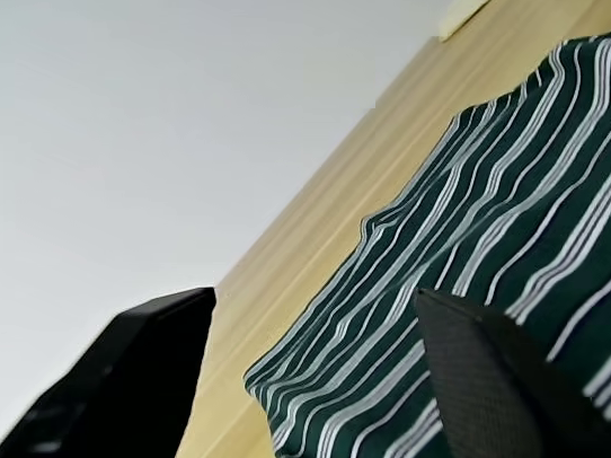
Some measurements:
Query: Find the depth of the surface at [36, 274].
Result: ~0.552 metres
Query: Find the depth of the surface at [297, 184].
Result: ~0.650 metres
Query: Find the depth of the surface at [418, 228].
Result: ~0.255 metres
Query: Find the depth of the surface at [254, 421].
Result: ~0.250 metres
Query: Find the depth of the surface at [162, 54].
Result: ~0.574 metres
